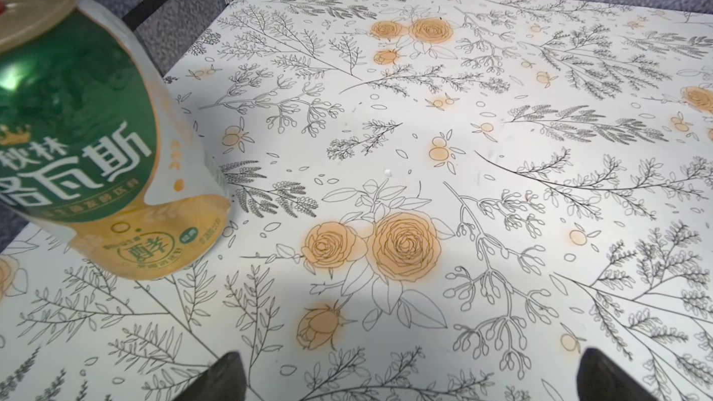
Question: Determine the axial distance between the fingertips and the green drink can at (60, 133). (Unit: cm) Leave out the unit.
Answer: 3.3

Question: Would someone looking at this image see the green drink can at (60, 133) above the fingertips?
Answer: yes

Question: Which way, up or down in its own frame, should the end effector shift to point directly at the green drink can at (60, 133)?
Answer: up

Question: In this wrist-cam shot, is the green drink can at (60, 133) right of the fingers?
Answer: no

